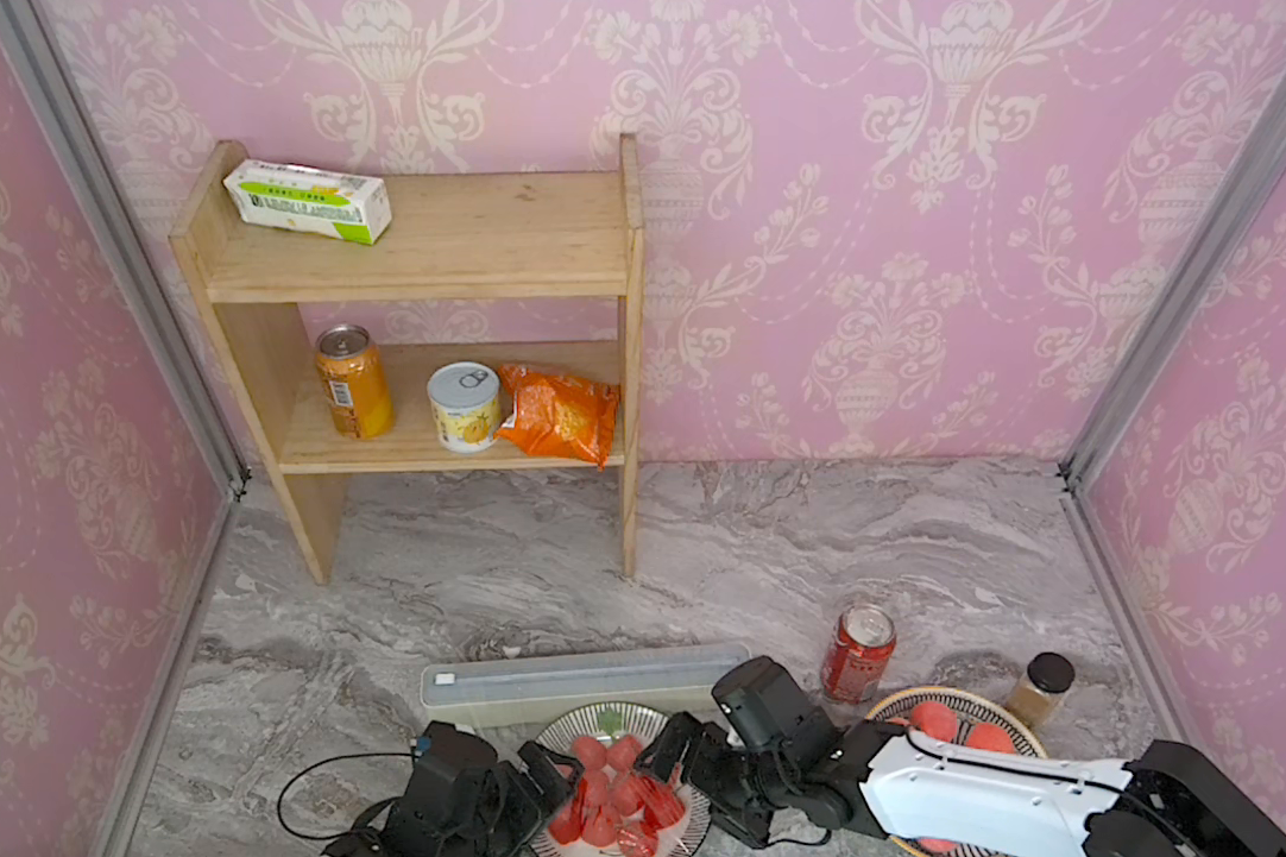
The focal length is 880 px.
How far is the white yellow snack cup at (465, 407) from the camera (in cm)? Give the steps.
Edges: (465, 359), (465, 455)
True size ≈ 10.3 cm
Size in the image = 455 − 359 = 96 px
Distance from the camera = focal length × true size ÷ size in the image = 880 × 10.3 ÷ 96 = 94.4 cm
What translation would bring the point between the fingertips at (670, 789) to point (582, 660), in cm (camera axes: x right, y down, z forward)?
-9.3, -11.2, 15.1
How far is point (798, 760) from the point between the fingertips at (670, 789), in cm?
22.2
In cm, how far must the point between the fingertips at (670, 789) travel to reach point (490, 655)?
27.9
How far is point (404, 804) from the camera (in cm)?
69.1
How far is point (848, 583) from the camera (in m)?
1.11
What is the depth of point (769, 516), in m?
1.18
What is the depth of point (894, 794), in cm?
61.4
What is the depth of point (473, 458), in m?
0.94
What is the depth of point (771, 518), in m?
1.18
